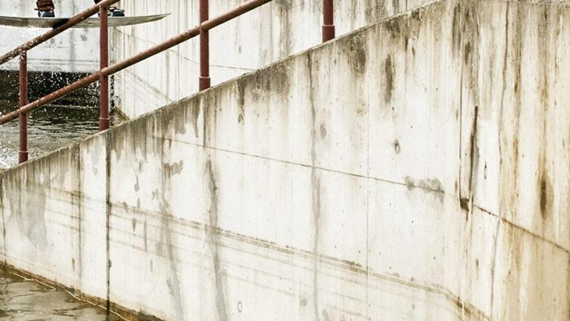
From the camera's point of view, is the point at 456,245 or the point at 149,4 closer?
the point at 456,245

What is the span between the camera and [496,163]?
7042 millimetres

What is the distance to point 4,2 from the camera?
24.7m

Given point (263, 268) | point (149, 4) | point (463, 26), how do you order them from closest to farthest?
point (463, 26)
point (263, 268)
point (149, 4)

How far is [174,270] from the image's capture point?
10052mm

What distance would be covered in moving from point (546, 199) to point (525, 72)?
0.60m

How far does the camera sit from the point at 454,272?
7.61 meters

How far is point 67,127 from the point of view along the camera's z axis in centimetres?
2104

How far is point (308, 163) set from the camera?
8.79 m

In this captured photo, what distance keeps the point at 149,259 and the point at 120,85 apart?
11.5 meters

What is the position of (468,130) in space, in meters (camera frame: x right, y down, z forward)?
(0.88, -0.14, 7.39)

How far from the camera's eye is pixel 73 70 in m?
24.4

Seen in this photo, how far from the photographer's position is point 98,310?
35.3 feet

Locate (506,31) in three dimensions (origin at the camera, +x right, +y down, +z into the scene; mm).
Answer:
(994, -584, 6921)

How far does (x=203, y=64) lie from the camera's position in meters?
9.92

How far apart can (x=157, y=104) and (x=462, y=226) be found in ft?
35.0

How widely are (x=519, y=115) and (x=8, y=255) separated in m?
6.21

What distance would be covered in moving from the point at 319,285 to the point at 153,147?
6.48 feet

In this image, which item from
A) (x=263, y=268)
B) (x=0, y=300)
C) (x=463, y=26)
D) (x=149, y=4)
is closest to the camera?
(x=463, y=26)

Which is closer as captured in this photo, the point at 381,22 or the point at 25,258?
the point at 381,22

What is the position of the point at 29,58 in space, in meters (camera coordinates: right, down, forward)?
(-4.19, -1.67, 24.59)

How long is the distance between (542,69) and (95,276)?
204 inches
